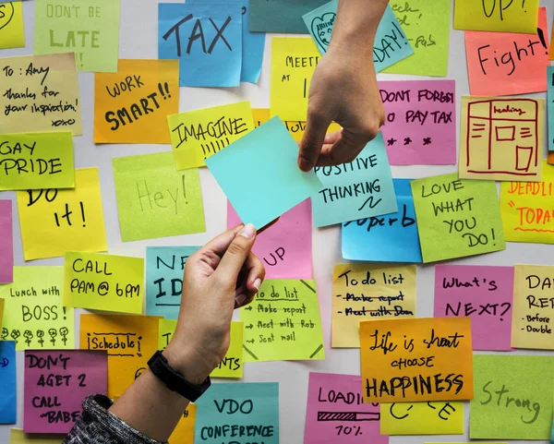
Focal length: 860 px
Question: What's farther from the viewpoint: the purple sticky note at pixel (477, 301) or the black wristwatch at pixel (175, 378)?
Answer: The purple sticky note

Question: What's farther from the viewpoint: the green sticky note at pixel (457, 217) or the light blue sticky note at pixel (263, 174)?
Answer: The green sticky note

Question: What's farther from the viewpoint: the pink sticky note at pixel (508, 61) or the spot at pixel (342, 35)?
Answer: The pink sticky note at pixel (508, 61)

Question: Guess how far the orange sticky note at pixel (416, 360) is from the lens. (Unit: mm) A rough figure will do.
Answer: 818 millimetres

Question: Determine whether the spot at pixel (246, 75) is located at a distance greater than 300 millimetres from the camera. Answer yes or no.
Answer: Yes

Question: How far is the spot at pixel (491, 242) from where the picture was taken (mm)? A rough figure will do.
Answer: 812 millimetres

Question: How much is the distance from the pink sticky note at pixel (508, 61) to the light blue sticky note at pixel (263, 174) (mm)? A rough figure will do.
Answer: 272 millimetres

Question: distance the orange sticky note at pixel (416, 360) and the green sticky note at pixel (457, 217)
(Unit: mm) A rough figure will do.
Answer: 142 millimetres

